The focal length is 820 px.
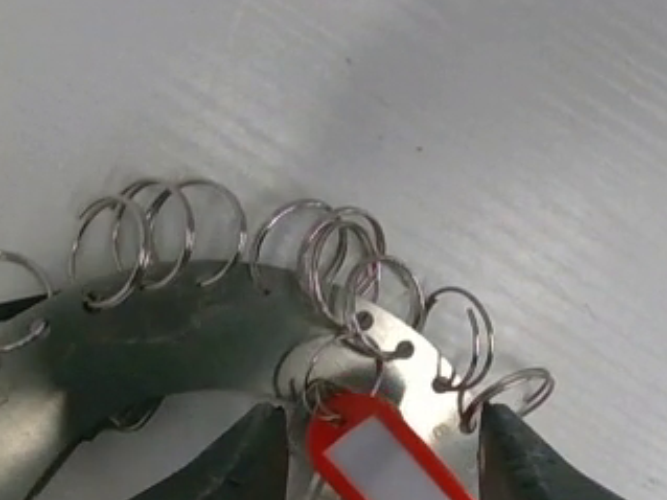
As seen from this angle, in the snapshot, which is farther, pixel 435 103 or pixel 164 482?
pixel 435 103

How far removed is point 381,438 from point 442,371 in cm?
2.2

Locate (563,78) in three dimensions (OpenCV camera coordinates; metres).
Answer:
(0.053, -0.039, 0.189)

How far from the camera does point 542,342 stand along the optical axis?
191 mm

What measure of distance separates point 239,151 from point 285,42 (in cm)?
2.5

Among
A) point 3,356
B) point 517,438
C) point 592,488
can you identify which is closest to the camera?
point 592,488

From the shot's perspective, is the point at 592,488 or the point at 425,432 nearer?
the point at 592,488

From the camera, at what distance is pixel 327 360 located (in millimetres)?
179

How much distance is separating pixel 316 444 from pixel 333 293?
33 mm

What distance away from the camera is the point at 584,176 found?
19.1 centimetres

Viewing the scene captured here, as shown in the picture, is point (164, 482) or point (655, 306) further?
point (655, 306)

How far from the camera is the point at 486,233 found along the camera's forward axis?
0.616ft

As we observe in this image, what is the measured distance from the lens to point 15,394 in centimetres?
16.9

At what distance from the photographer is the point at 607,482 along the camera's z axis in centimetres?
19.5

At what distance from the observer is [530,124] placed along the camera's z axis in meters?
0.189

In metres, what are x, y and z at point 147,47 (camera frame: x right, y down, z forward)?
(-0.038, -0.041, 0.176)

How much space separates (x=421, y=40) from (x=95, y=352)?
9.7 cm

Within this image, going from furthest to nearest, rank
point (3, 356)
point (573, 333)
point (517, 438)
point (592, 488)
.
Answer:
point (573, 333), point (3, 356), point (517, 438), point (592, 488)

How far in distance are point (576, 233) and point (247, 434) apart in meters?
0.104

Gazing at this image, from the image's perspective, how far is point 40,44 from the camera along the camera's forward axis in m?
0.172

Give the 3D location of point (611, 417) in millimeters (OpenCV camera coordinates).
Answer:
(68, 41, 194)

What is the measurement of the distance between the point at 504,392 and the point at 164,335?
0.079m

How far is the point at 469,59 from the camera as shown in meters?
0.186
